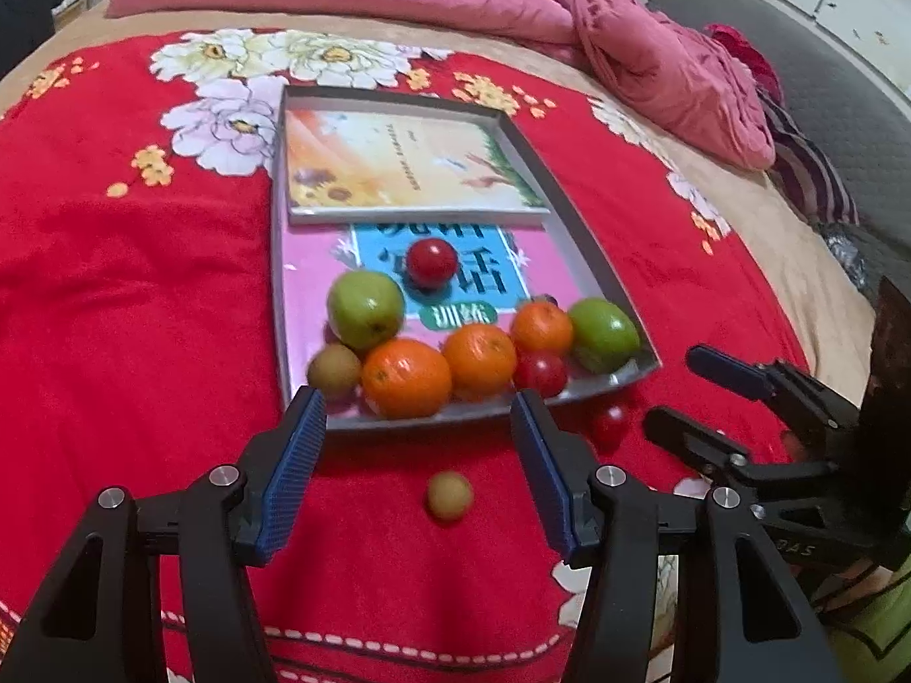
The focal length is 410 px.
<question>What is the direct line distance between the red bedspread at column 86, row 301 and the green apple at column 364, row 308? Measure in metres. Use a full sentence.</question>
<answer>A string stretched from the red bedspread at column 86, row 301 to the green apple at column 364, row 308 would measure 0.177 metres.</answer>
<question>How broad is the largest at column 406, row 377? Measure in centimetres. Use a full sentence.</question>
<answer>The real width of the largest at column 406, row 377 is roughly 4.2 centimetres.</answer>
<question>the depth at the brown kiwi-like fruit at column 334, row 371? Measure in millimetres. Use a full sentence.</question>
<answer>Relative to the camera, the brown kiwi-like fruit at column 334, row 371 sits at a depth of 180 millimetres.</answer>
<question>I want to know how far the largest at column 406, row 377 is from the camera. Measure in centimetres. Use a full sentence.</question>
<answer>The estimated depth of the largest at column 406, row 377 from the camera is 17.3 centimetres.</answer>
